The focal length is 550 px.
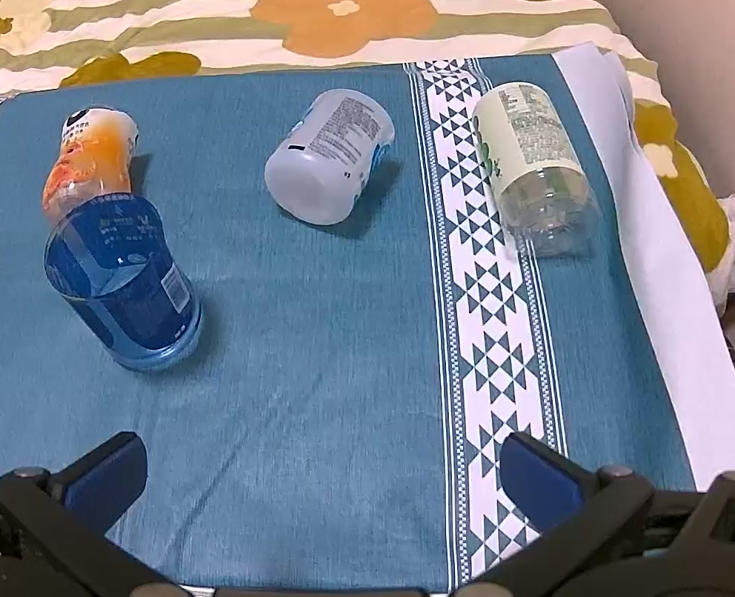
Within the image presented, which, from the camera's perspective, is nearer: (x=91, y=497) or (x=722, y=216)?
(x=91, y=497)

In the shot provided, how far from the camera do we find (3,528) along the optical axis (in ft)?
0.235

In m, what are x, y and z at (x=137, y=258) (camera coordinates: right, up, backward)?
(-0.132, 0.024, -0.298)

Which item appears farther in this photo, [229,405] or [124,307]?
[229,405]

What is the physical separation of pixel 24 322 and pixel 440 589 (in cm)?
30.1

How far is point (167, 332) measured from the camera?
28.3 centimetres

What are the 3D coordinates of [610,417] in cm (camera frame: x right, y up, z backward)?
(14.2, -6.8, -29.4)

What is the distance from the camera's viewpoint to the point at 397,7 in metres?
0.798

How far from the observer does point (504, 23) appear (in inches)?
30.37

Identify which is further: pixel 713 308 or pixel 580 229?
pixel 580 229

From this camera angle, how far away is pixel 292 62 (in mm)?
728

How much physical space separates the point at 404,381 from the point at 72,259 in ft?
0.633

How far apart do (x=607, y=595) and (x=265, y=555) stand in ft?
0.770

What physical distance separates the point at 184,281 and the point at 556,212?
225mm

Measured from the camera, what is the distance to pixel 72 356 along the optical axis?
304 mm

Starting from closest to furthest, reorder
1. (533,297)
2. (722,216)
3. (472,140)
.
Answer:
1. (533,297)
2. (472,140)
3. (722,216)

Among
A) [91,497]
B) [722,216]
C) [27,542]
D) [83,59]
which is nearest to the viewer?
[27,542]

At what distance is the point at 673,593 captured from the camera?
0.052 meters

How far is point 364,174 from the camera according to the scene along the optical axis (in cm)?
32.8

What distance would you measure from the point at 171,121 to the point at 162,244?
20.5 cm

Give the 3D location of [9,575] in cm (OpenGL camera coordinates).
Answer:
(-4.3, -3.4, -5.0)

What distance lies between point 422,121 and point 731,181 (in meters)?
0.673

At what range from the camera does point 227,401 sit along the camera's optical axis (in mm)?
296
